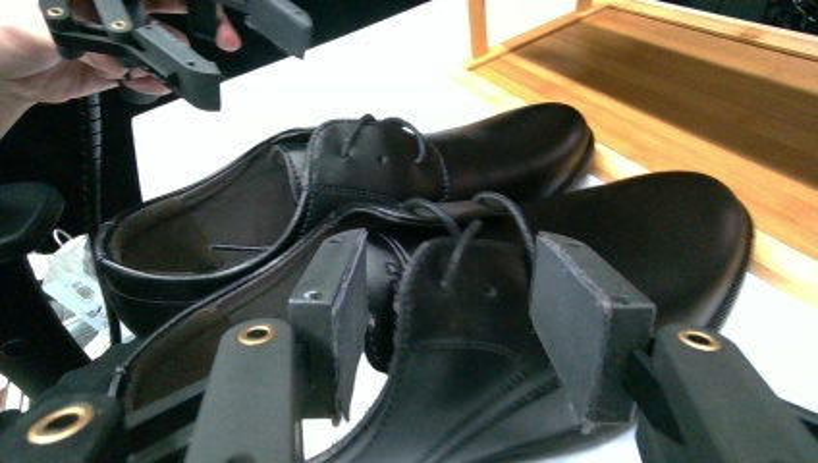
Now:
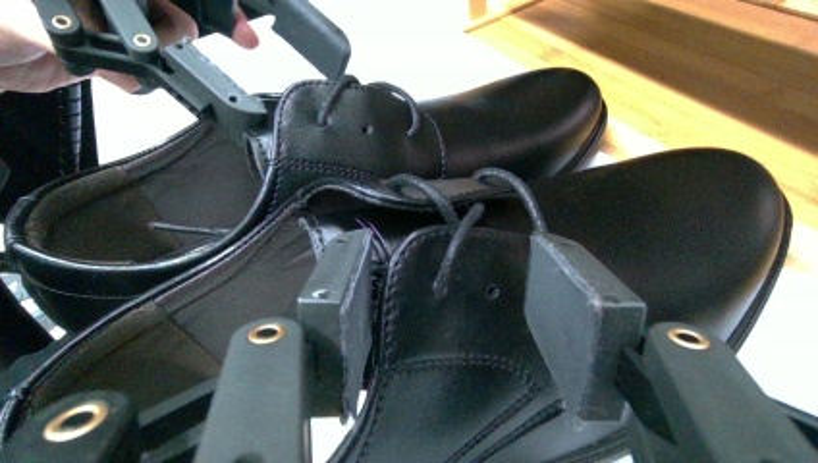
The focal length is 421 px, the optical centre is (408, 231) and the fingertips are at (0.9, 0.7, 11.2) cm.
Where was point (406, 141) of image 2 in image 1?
[414, 168]
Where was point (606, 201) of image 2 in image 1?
[591, 216]
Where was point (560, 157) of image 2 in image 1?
[551, 181]
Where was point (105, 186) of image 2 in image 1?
[165, 212]
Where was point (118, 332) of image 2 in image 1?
[188, 328]
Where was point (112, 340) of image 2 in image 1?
[182, 334]
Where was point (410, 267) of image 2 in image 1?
[424, 269]
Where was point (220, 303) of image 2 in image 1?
[265, 307]
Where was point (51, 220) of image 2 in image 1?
[126, 240]
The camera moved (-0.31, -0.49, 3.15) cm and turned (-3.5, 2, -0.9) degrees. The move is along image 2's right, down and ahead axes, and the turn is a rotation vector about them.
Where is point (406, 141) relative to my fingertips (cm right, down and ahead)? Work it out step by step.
Match in image 1: (414, 168)
Lens distortion: small
Without the rotation = (414, 168) rotated by (3.5, -2, 0.9) degrees = (400, 141)
Parallax in x = 400 - 406 = -6 px, too small to triangulate
Depth by eye ~ 16.4 cm
Right of the camera = (x - centre x) * depth / focal length = (406 - 408) * 16.4 / 421 = -0.1 cm
Down from the camera = (y - centre y) * depth / focal length = (141 - 231) * 16.4 / 421 = -3.5 cm
Offset = (right, down, depth) - fingertips = (-0.1, -3.5, 16.4) - (0.9, 0.7, 11.2) = (-1.0, -4.2, 5.2) cm
Would closing now pinch that exact spot? no
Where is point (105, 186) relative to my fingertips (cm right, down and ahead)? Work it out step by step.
Match in image 1: (165, 212)
Lens distortion: small
Without the rotation = (165, 212) rotated by (3.5, -2, 0.9) degrees = (144, 181)
Parallax in x = 144 - 105 = 39 px
Pixels from centre = 144 - 408 = -264 px
Depth = (focal length * move right - pixels from centre * move ahead) / parallax = (421 * (-0.31) - (-264) * 3.15) / 39 = (-130.51 - (-831.6)) / 39 = 701.09 / 39 = 18.0 cm
Right of the camera = (x - centre x) * depth / focal length = (105 - 408) * 18.0 / 421 = -13.0 cm
Down from the camera = (y - centre y) * depth / focal length = (186 - 231) * 18.0 / 421 = -1.9 cm
Offset = (right, down, depth) - fingertips = (-13.0, -1.9, 18.0) - (0.9, 0.7, 11.2) = (-13.9, -2.6, 6.8) cm
Would closing now pinch that exact spot? no
